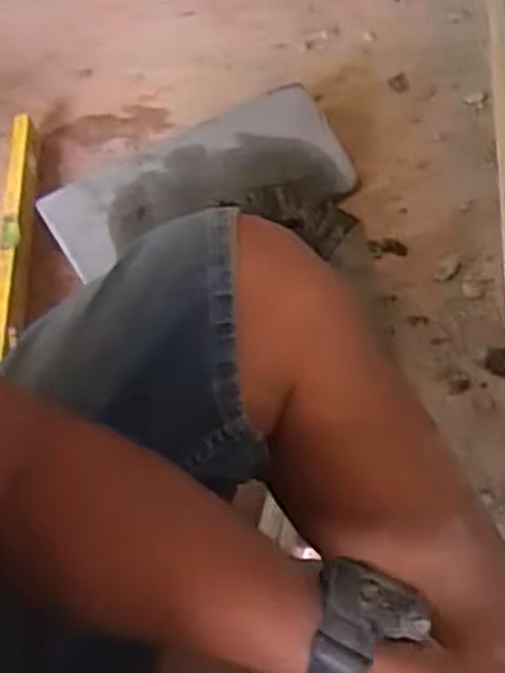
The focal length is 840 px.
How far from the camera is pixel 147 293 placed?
0.485 meters

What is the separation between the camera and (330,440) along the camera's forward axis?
19.71 inches

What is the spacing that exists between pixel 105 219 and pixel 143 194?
4.9 centimetres

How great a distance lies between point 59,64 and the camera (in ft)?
3.988

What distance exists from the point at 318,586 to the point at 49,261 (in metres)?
0.618

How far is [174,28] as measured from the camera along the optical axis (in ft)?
4.061

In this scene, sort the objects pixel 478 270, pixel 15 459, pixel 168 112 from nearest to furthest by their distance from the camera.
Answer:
pixel 15 459
pixel 478 270
pixel 168 112

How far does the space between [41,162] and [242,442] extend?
2.315ft

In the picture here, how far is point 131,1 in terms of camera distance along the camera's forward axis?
1290 millimetres

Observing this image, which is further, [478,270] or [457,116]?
[457,116]

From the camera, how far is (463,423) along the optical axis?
0.797 metres

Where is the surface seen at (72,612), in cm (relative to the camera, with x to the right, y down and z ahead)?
(-8.3, 13.0, 42.4)

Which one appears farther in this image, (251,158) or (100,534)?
(251,158)

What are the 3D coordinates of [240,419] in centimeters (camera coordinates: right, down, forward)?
(-0.6, 4.7, 48.8)

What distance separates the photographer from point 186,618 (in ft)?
1.328

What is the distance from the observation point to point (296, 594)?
38.8 centimetres

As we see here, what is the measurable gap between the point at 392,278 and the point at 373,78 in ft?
1.086

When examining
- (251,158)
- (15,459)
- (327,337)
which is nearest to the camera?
(15,459)

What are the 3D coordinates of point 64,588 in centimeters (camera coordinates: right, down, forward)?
(-8.5, 11.5, 41.4)

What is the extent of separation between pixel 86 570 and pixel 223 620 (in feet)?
0.220

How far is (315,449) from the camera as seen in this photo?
19.85 inches

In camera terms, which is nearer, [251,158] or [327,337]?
[327,337]

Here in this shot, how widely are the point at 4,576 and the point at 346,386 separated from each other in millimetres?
211
